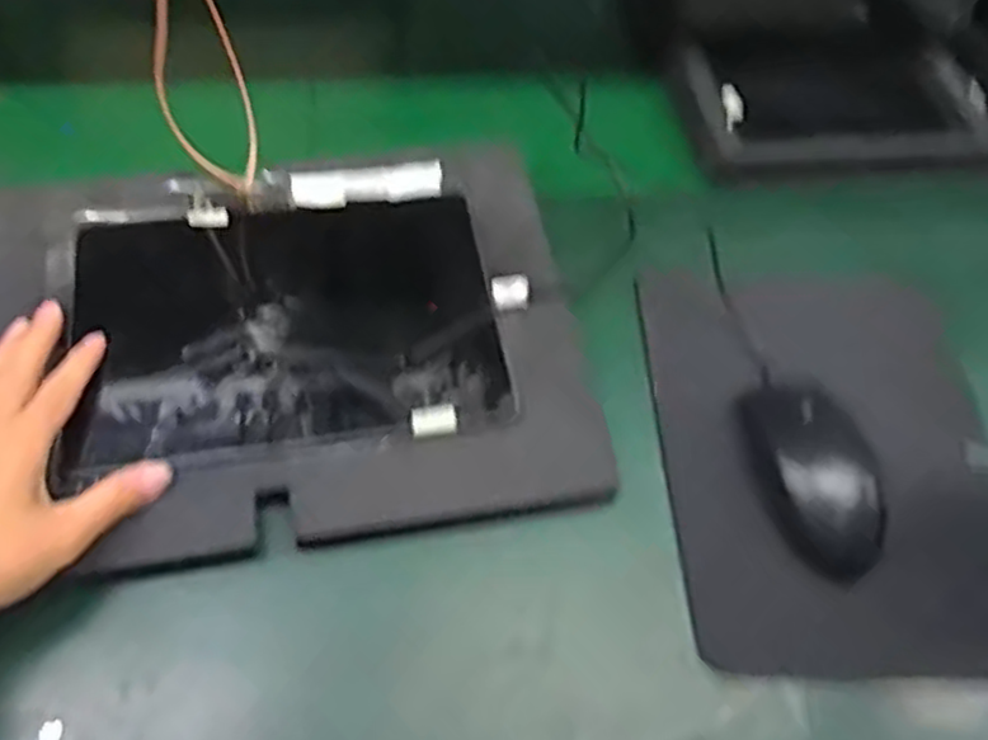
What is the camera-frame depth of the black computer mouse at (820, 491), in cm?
51.3
